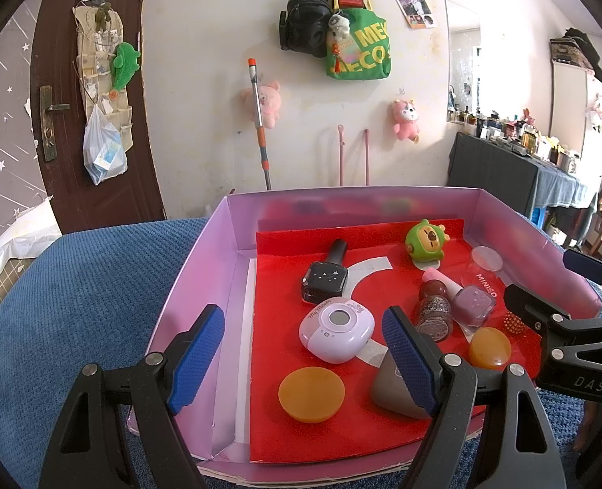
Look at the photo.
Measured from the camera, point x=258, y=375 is 6 in away.
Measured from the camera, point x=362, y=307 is 7 in away.
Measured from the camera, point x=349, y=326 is 6 in away.
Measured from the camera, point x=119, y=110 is 29 in away.
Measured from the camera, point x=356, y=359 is 6 in away.
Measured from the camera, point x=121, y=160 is 29 in away.
